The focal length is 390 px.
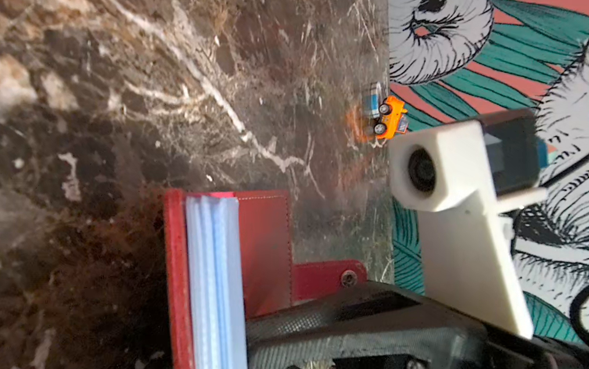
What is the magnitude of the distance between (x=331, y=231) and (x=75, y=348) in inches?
10.17

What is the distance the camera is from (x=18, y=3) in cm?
8.7

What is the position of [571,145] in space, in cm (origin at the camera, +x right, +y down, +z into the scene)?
(37.3, -4.4, 66.2)

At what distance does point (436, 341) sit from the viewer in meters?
0.15

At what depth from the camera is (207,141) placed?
16.3 centimetres

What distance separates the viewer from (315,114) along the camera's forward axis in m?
0.31

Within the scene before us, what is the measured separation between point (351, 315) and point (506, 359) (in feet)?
0.19

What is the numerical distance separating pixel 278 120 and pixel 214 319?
16.3 centimetres

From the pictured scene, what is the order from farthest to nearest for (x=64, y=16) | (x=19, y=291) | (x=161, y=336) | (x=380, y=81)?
(x=380, y=81)
(x=161, y=336)
(x=64, y=16)
(x=19, y=291)

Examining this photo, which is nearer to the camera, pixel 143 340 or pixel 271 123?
pixel 143 340

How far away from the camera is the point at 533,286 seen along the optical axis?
662 mm

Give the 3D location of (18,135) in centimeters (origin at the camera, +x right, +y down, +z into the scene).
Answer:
(-6.5, -1.2, 8.3)

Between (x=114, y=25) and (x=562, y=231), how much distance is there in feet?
2.28

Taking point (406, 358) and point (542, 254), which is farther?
point (542, 254)

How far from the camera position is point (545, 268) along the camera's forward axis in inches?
25.95

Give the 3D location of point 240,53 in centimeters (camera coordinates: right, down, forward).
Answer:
(-2.8, -5.9, 19.8)

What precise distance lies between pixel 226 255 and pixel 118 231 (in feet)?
0.12

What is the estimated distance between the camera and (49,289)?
8.6 cm

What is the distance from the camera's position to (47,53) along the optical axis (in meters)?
0.09

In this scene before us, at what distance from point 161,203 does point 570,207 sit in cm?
67.4

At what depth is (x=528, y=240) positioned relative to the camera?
26.32 inches

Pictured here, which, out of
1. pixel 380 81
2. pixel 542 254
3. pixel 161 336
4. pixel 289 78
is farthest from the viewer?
pixel 542 254
